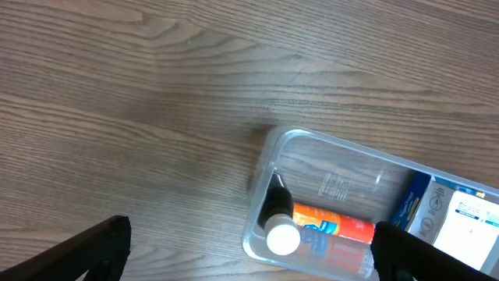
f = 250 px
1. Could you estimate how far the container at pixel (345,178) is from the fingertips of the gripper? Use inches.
~10.9 inches
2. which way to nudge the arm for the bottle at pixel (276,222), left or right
right
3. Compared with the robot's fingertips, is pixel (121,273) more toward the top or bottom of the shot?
bottom
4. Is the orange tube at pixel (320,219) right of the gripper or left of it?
right
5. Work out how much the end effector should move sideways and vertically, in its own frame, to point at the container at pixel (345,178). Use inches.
5.0 inches right, 4.8 inches down
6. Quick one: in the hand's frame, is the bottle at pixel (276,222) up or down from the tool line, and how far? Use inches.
3.6 inches down
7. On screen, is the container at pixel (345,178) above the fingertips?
yep
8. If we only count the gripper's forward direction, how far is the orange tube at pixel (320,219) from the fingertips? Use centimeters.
~16.9 centimeters
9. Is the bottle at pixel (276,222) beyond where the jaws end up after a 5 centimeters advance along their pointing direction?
yep
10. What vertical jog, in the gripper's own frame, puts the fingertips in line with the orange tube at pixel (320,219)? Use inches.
6.1 inches down
